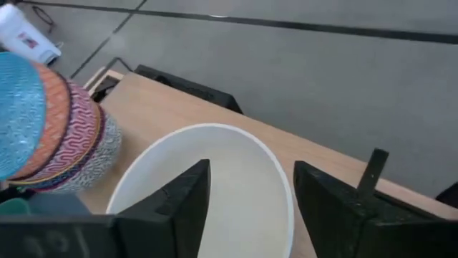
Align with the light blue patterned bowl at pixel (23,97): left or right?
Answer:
left
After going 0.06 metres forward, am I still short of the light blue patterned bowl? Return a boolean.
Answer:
True
